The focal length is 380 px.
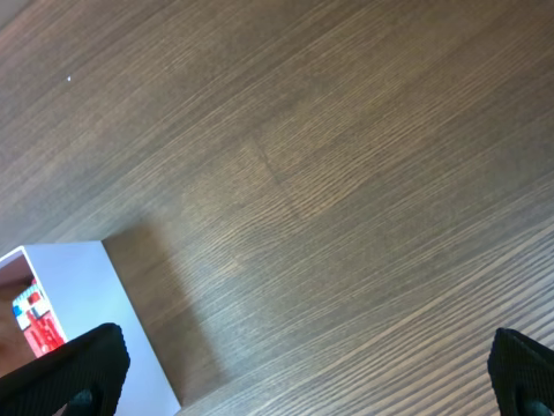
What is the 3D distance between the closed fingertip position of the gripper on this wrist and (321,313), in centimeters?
26.2

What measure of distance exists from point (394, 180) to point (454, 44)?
0.136m

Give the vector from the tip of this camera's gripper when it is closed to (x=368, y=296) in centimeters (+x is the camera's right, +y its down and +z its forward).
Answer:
(7.7, 4.6, 24.1)

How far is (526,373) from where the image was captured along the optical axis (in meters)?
0.075

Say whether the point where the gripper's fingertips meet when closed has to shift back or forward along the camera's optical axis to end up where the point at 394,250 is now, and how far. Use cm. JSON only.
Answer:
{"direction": "forward", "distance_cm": 23.8}

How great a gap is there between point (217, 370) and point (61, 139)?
0.979ft

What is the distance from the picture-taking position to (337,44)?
1.162 ft

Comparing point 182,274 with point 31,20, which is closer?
point 182,274

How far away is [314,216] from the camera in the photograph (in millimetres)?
352

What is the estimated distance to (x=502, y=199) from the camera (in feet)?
1.019

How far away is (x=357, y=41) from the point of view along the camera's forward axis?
0.349 m

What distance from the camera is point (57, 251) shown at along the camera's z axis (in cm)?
34.5

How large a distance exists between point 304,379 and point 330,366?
0.028 m

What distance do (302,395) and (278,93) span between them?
11.37 inches

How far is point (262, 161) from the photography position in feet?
1.207

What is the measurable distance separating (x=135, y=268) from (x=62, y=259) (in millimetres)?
69

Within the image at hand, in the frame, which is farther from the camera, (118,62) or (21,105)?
(21,105)

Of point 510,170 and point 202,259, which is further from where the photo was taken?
point 202,259

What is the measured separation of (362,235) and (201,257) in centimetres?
16.0

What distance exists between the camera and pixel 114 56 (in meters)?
0.415

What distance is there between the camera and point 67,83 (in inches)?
16.88

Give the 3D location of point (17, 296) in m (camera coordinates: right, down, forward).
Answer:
(-0.248, 0.085, 0.380)

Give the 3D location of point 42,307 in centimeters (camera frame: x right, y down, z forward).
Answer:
(-20.0, 8.6, 33.7)

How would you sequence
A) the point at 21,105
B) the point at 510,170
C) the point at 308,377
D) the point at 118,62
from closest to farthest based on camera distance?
the point at 510,170 < the point at 308,377 < the point at 118,62 < the point at 21,105

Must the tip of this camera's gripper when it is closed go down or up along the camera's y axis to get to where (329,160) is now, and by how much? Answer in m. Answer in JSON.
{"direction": "up", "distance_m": 0.080}

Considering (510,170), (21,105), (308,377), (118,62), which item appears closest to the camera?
(510,170)

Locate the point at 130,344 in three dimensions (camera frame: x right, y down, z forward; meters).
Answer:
(-0.136, 0.128, 0.362)
